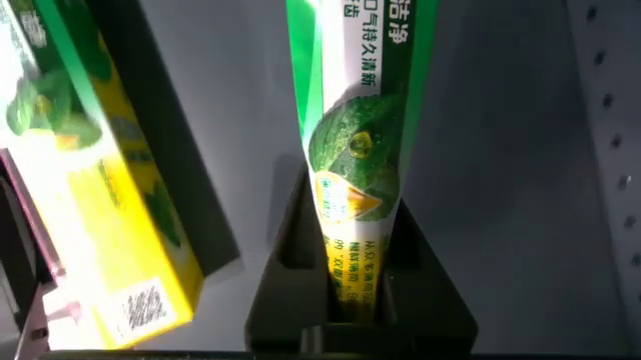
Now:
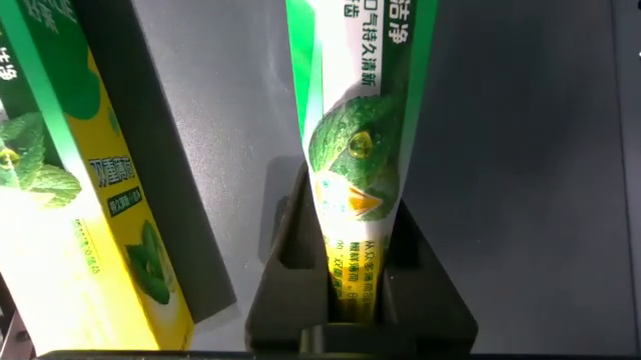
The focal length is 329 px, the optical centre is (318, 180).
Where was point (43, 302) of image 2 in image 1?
[73, 234]
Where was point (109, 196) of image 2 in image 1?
[126, 149]
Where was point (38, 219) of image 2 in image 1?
[67, 160]
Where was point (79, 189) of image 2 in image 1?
[100, 134]
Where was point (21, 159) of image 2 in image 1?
[52, 107]
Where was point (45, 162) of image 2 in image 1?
[72, 110]
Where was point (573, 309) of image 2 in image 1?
[553, 252]
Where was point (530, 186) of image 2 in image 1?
[502, 138]
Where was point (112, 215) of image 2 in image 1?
[129, 164]
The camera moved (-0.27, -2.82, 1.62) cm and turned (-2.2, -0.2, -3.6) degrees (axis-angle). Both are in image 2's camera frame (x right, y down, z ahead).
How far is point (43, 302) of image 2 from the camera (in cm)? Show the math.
Match in image 1: (73, 234)
Lens distortion: small
Corrected for the turn = (73, 234) rotated by (2.2, 0.2, 3.6) degrees = (73, 206)
Shift in y = 206 - 302 = -96 px
Pixels from centre = 206 - 180 = 26 px
Depth = (focal length * move down - pixels from centre * move ahead) / shift = (329 * (-2.82) - 26 * 1.62) / (-96) = (-927.78 - 42.12) / (-96) = -969.9 / (-96) = 10.1 cm
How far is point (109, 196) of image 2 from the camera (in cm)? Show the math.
Match in image 1: (126, 149)
Lens distortion: small
Corrected for the turn = (126, 149) rotated by (2.2, 0.2, 3.6) degrees = (129, 124)
Shift in y = 124 - 196 = -72 px
Pixels from centre = 124 - 180 = -56 px
Depth = (focal length * move down - pixels from centre * move ahead) / shift = (329 * (-2.82) - (-56) * 1.62) / (-72) = (-927.78 - (-90.72)) / (-72) = -837.06 / (-72) = 11.6 cm
